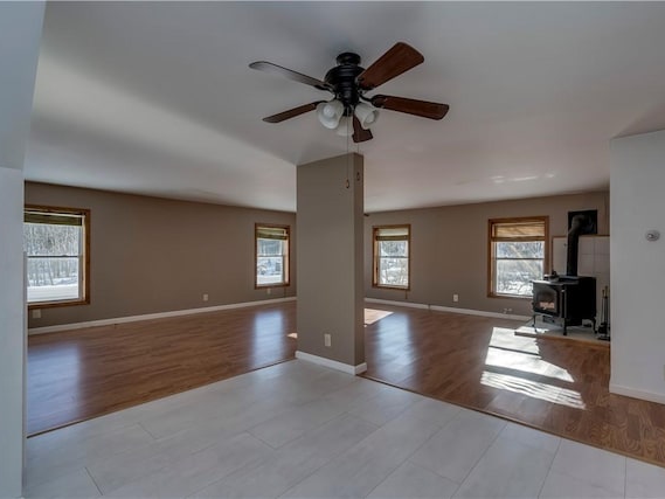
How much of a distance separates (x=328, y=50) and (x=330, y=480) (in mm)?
2316

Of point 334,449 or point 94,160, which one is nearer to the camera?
point 334,449

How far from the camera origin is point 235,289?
7.85 meters

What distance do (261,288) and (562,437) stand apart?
687 cm

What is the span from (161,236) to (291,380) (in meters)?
4.62

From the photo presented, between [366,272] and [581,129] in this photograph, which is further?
[366,272]

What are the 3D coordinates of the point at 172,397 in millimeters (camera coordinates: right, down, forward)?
(-1371, 1278, 3047)

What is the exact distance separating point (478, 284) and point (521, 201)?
178 centimetres

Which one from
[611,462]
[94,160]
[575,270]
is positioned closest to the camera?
[611,462]

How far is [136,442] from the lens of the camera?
2.36 metres

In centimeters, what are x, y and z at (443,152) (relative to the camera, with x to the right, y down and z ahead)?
(115, -100, 351)

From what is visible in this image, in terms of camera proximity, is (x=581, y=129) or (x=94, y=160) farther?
(x=94, y=160)

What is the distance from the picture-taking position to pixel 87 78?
2147 millimetres

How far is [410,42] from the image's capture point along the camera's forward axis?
170cm

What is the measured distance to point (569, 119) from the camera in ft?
8.58

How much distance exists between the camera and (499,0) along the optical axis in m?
1.39

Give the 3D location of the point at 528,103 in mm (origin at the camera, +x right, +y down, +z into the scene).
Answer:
(1369, -1016, 2344)

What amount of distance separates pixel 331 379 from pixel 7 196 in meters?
2.77

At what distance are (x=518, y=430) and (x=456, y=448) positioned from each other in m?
0.55

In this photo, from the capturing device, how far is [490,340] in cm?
483

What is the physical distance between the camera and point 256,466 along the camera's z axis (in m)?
2.07

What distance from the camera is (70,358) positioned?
4.23 m

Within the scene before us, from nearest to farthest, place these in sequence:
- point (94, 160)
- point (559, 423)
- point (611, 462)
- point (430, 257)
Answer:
point (611, 462) < point (559, 423) < point (94, 160) < point (430, 257)
